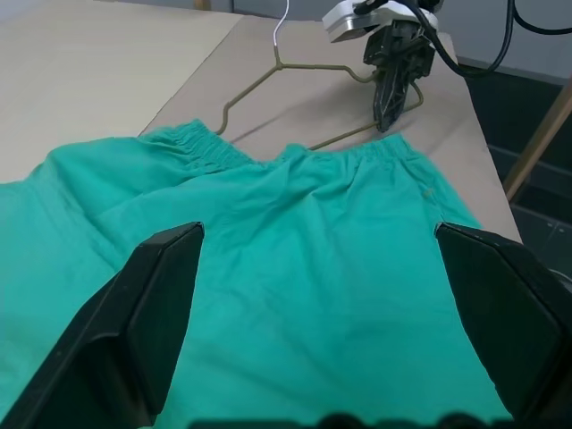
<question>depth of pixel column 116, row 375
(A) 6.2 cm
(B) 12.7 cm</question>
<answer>A</answer>
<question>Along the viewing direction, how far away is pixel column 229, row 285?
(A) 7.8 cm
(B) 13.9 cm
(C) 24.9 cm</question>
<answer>C</answer>
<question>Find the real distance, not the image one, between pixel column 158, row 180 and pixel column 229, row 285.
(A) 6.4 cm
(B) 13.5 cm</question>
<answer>B</answer>
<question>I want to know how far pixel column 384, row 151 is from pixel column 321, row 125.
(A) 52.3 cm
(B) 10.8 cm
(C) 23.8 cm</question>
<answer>B</answer>
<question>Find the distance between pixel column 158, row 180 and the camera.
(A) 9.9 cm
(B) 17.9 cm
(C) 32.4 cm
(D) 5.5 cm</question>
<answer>C</answer>
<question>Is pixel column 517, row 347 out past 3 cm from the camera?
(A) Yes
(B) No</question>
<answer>A</answer>
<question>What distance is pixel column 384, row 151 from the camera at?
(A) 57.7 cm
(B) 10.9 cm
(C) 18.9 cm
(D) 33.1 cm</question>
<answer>D</answer>
